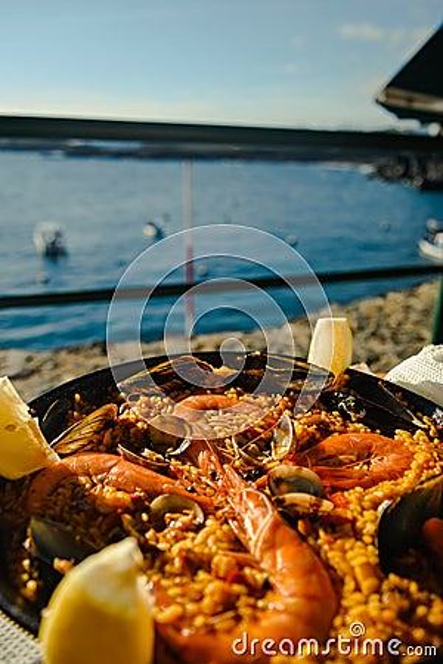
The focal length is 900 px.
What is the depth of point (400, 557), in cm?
46.2
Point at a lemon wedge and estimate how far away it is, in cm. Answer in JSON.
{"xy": [331, 344], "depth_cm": 64.5}
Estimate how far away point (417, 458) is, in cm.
53.6
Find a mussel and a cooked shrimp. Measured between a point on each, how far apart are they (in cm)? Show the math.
Mussel: pixel (173, 378), depth ~ 62.6 cm
Cooked shrimp: pixel (99, 484), depth ~ 50.6 cm
Difference across the image ~ 6.4 cm
Depth difference = 62.6 - 50.6 = 12.0 cm
Straight-line distance = sqrt(difference across the image**2 + depth difference**2) = sqrt(6.4**2 + 12.0**2) = 13.6 cm
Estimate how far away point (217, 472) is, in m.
0.52
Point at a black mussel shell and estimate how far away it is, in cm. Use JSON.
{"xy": [369, 412], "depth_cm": 59.5}
